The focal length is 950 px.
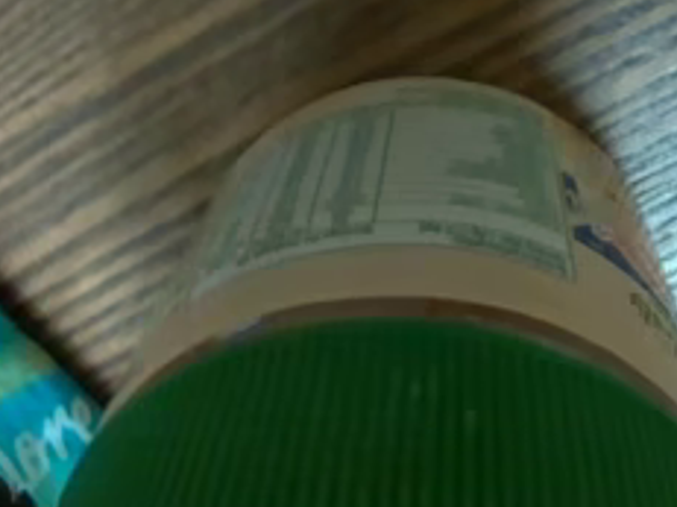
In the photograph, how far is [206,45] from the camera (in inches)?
5.26

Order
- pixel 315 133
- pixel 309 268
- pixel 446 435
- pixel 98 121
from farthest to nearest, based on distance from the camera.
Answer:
pixel 98 121, pixel 315 133, pixel 309 268, pixel 446 435

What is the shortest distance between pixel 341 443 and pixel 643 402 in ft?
0.092

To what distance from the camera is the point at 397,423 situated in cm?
7.1

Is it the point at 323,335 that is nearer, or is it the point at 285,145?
the point at 323,335

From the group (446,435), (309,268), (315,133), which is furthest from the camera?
(315,133)

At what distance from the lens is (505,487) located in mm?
67

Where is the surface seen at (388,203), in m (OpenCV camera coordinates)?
(0.005, -0.005, 0.098)

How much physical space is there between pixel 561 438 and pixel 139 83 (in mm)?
88

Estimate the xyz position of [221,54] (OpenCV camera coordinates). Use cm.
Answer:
(-1.6, -2.8, 13.4)

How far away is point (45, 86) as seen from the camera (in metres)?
0.140

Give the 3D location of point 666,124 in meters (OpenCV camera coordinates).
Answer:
(0.047, -0.018, 0.131)

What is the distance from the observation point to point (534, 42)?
12.8cm

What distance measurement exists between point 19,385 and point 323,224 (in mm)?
75

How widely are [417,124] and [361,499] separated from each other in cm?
6.0

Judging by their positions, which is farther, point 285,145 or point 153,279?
point 153,279

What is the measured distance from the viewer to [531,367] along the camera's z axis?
0.077 m

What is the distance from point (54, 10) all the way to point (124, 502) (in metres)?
0.084

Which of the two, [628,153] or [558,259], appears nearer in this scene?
[558,259]

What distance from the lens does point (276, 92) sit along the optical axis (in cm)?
13.6

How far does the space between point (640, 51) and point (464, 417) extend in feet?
0.247

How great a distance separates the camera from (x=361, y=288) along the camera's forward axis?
8.5 centimetres

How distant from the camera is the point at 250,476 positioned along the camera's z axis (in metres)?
0.069
